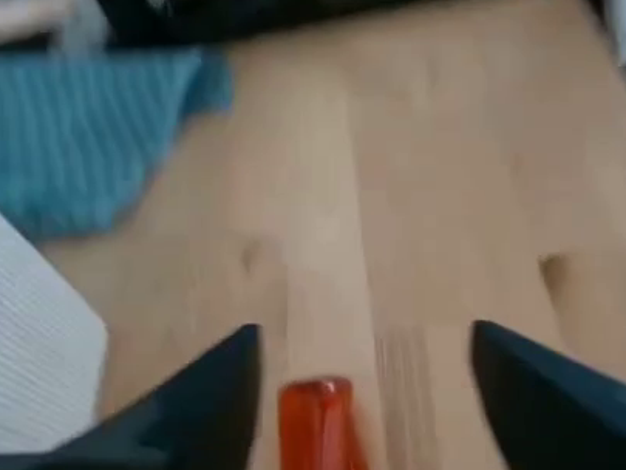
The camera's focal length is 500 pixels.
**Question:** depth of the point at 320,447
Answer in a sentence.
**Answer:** That's 0.217m.

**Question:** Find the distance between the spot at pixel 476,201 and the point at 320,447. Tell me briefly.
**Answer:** About 0.166m apart.

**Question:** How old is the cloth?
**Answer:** I can't tell the cloth's age from the photo.

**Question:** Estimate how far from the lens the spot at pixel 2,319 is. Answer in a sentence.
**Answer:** The depth is 0.214m.

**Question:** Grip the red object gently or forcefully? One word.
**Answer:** Gently

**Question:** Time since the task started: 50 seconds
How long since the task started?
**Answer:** The task started 50 seconds ago.

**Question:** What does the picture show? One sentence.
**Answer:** A blurry view of a wooden surface with a teal ribbed cloth, a white textured item at the left, and a red object between two dark gripper fingers.

